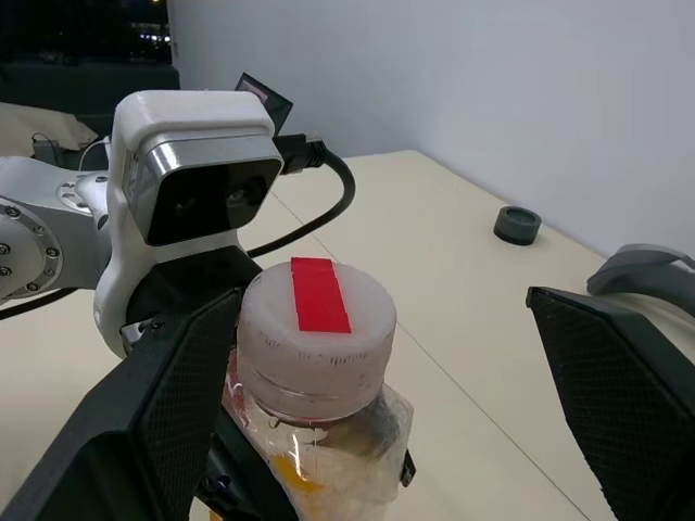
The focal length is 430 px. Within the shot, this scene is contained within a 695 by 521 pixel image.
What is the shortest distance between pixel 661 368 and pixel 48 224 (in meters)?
0.21

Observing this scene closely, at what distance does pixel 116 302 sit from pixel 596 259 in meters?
0.64

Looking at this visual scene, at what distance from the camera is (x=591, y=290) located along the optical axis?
492 millimetres

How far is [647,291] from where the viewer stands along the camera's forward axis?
0.49 meters

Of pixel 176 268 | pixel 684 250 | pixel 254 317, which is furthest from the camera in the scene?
pixel 684 250

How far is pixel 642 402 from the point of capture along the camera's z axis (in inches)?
2.57

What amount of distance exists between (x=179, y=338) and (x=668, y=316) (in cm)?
61.6

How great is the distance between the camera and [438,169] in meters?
0.82

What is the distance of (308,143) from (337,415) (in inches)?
4.03

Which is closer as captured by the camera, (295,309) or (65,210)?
(295,309)

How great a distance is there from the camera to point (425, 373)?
39.7 centimetres

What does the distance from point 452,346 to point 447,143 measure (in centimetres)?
50.9

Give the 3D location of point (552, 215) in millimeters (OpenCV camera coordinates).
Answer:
(344, -76, 677)

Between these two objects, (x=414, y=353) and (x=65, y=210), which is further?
(x=414, y=353)

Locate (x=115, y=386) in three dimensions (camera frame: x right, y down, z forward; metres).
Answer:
(-0.032, 0.018, 0.062)

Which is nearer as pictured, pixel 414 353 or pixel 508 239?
pixel 414 353

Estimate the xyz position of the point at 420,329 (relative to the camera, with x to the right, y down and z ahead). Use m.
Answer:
(0.087, 0.070, 0.445)

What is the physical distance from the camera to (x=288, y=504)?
10.5cm

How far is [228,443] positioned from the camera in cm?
10.8

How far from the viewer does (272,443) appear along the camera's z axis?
10.8cm

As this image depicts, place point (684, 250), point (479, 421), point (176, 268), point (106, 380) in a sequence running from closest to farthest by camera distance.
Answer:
point (106, 380)
point (176, 268)
point (479, 421)
point (684, 250)

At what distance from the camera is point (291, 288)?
11.2cm

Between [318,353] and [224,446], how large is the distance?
0.04m
